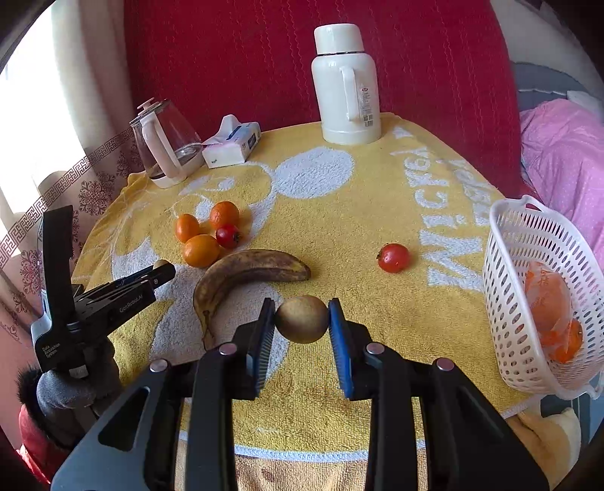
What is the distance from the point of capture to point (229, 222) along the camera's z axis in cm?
27.7

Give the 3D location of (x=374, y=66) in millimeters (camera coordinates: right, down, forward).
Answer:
(137, -329, 310)

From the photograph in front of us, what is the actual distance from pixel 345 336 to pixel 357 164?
12.18 inches

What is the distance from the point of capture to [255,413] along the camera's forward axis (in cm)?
13.6

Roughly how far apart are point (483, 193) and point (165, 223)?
1.643 ft

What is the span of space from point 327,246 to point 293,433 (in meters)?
0.179

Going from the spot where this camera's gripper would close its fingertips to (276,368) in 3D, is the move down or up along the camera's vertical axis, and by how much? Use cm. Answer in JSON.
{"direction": "down", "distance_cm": 5.8}

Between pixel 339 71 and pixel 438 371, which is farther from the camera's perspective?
pixel 339 71

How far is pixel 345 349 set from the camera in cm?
7.7

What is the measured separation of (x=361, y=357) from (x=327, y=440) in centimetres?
9.9

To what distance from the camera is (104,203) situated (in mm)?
593

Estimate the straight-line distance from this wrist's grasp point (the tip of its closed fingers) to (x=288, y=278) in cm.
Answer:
8.1

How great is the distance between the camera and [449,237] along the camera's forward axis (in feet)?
0.697

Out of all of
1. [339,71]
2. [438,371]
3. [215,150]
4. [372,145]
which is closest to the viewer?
[438,371]

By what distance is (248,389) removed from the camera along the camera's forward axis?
0.065 metres

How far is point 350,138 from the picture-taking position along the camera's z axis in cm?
39.6

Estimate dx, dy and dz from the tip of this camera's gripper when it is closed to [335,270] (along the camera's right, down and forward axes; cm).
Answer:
(3.3, -1.5, 8.9)

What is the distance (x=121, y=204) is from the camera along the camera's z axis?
1.449ft

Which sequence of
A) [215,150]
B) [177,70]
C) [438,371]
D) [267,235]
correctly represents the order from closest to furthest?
[438,371] < [267,235] < [215,150] < [177,70]

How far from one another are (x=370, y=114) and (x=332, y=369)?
1.349 ft

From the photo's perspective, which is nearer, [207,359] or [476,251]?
[207,359]

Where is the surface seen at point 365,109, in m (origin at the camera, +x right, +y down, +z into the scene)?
(0.119, -0.248, 0.354)

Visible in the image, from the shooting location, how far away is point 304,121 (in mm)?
752

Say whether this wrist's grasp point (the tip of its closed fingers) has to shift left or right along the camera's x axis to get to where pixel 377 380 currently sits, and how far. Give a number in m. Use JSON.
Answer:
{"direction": "right", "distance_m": 0.024}

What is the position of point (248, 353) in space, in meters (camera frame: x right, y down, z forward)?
(-0.018, 0.038, 0.075)

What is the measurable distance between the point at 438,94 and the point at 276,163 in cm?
73.6
